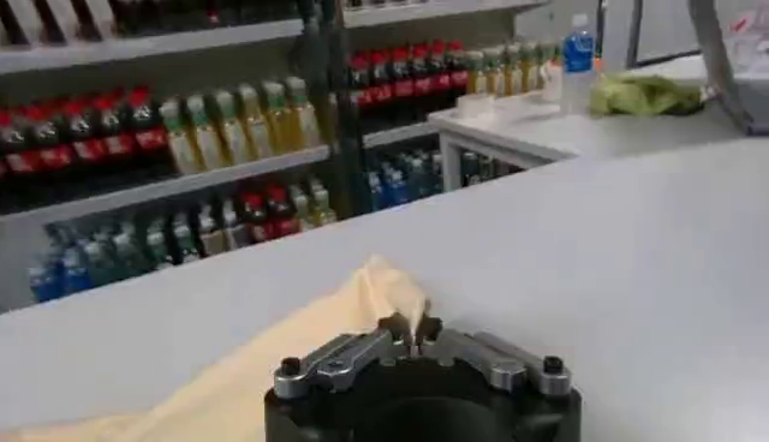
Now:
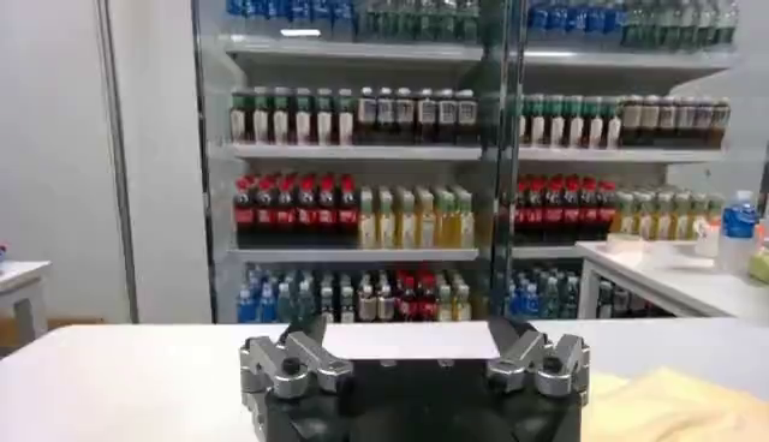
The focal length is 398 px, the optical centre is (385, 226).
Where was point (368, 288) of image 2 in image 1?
[207, 222]
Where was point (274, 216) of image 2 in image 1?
[37, 160]
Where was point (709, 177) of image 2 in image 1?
[552, 20]
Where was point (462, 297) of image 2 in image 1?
[322, 204]
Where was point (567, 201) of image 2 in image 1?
[416, 70]
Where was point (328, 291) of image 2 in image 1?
[158, 237]
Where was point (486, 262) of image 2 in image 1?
[340, 158]
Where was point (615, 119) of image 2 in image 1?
out of view
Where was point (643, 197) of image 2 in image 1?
[492, 52]
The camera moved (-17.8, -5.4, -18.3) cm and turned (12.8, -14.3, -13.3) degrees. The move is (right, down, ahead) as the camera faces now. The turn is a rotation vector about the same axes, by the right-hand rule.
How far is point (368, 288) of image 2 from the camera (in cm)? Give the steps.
Match in image 1: (207, 222)
Lens distortion: small
Without the rotation = (207, 222) rotated by (-12.8, 14.3, 13.3) degrees = (310, 281)
Shift in x = 310 - 368 = -58 px
Pixels from centre = 310 - 385 = -75 px
Depth = (focal length · move right - pixels from centre · move ahead) / shift = (398 · (-17.8) - (-75) · (-18.3)) / (-58) = (-7084.4 - 1372.5) / (-58) = -8456.9 / (-58) = 145.8 cm
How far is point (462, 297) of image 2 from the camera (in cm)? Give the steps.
Match in image 1: (322, 204)
Lens distortion: small
Without the rotation = (322, 204) rotated by (-12.8, 14.3, 13.3) degrees = (418, 291)
Shift in x = 418 - 462 = -44 px
Pixels from centre = 418 - 385 = 33 px
Depth = (focal length · move right - pixels from centre · move ahead) / shift = (398 · (-17.8) - 33 · (-18.3)) / (-44) = (-7084.4 - (-603.9)) / (-44) = -6480.5 / (-44) = 147.3 cm
